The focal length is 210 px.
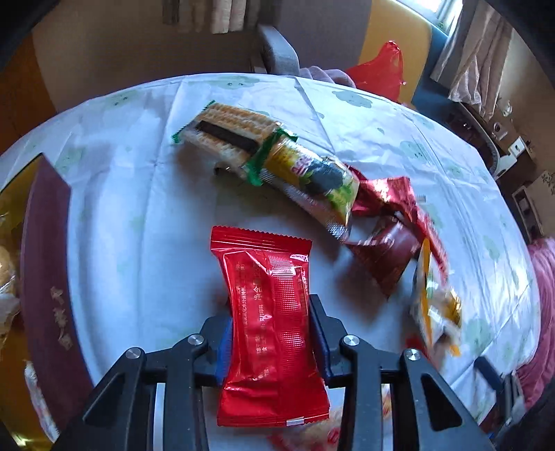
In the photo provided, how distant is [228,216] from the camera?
14.9 centimetres

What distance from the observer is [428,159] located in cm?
23.2

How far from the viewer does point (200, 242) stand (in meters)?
0.138

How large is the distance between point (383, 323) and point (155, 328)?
0.506 ft

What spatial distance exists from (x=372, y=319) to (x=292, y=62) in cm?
51.8

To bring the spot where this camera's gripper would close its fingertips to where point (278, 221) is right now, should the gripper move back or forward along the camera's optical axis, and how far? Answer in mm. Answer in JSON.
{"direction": "forward", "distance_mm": 23}

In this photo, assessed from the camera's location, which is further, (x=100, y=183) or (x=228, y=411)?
(x=100, y=183)

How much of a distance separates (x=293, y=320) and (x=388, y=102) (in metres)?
0.391

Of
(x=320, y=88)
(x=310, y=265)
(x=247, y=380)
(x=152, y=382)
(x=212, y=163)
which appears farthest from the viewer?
(x=320, y=88)

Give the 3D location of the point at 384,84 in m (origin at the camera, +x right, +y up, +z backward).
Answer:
(0.318, 0.447, -0.418)

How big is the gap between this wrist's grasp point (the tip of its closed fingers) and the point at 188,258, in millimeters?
59

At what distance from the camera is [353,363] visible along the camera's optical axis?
68mm

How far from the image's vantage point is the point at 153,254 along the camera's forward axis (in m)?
0.127

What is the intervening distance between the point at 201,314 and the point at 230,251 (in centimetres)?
4.4

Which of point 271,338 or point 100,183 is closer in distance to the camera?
point 271,338

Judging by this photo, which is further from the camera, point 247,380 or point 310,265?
point 310,265

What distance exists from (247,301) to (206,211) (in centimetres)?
7.6

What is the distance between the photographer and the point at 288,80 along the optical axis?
24.7 centimetres

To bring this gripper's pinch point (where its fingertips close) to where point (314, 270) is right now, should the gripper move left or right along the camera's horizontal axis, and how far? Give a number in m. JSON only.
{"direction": "right", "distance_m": 0.029}

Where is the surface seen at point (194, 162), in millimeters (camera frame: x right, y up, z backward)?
(-66, 67, -163)

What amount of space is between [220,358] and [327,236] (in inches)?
4.45

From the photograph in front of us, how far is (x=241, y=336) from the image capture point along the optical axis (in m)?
0.095

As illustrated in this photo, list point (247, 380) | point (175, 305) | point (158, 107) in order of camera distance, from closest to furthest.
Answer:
1. point (247, 380)
2. point (175, 305)
3. point (158, 107)

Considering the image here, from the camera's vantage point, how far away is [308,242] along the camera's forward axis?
5.25 inches

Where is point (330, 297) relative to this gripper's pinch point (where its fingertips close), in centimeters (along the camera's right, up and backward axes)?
(3.9, -0.3, -0.6)

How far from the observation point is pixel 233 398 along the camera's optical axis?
8.0 centimetres

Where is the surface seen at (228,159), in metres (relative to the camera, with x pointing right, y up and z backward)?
(-0.028, 0.053, -0.128)
